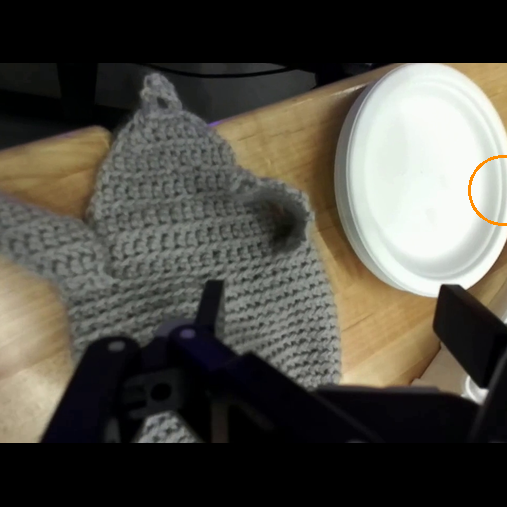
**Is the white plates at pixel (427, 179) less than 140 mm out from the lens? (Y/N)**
N.

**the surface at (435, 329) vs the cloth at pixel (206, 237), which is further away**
cloth at pixel (206, 237)

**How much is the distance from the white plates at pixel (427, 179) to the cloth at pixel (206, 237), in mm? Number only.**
161

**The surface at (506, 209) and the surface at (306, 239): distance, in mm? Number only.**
179

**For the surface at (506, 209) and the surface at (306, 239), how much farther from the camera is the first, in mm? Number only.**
80

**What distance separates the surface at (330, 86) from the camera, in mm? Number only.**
247

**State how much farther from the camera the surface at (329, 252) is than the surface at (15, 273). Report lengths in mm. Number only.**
67

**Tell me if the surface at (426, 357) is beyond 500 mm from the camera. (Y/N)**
N.

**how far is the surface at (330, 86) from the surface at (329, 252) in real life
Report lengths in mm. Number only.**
106

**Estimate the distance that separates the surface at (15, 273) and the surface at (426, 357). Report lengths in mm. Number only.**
268

